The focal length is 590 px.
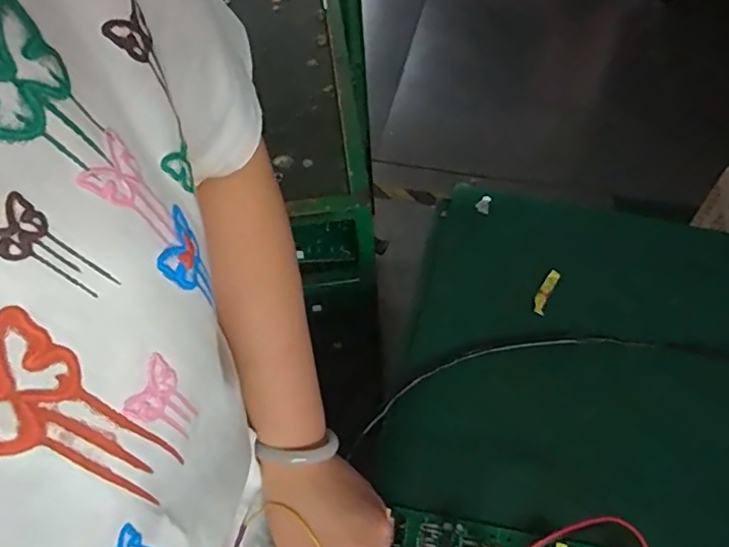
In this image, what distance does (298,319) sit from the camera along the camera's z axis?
0.410 meters

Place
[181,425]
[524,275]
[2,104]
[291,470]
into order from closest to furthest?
[2,104], [181,425], [291,470], [524,275]

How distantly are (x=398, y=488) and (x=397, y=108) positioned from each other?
1.917m

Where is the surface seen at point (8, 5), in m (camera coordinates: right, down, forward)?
(-0.098, -0.074, 0.163)

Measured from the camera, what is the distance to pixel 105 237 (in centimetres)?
18.9

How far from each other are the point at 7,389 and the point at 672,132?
2.275m

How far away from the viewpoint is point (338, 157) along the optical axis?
676 mm

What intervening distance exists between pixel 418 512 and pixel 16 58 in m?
0.428

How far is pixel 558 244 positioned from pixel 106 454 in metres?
0.601

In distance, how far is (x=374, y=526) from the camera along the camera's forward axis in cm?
38.7

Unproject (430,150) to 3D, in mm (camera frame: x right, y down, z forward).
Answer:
(245, -455, 2196)

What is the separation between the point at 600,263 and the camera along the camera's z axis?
682 mm

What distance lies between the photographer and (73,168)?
180 mm

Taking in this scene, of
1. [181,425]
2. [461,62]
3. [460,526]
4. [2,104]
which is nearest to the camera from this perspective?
[2,104]

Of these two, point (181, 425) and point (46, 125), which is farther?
point (181, 425)

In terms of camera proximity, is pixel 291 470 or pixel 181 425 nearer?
pixel 181 425

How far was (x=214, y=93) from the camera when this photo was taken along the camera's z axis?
0.304 m

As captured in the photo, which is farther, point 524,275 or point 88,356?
point 524,275

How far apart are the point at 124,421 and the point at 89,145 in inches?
3.50

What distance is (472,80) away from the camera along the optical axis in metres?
2.284

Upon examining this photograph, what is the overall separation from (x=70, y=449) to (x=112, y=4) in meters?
0.144

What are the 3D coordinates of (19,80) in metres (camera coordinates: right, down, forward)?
(-0.097, -0.054, 0.167)

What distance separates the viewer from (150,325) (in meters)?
0.201
